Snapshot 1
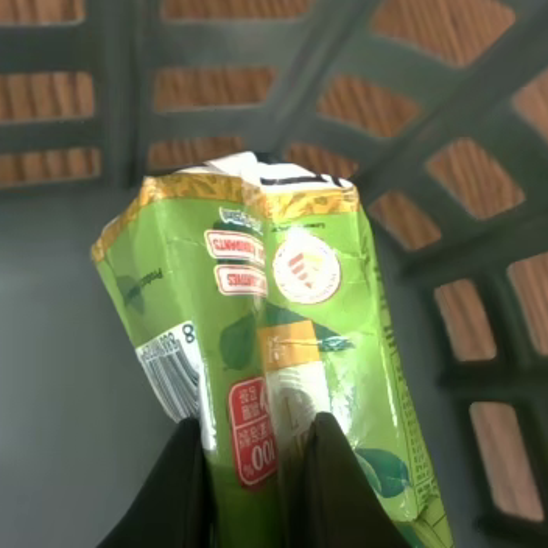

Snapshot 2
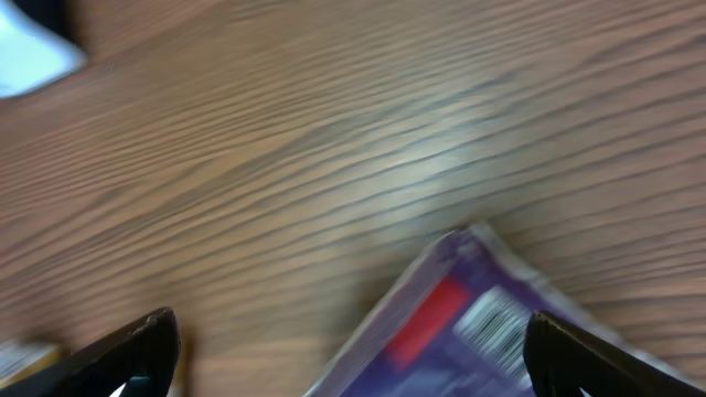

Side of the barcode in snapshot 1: left.
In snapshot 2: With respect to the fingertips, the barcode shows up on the right side of the frame.
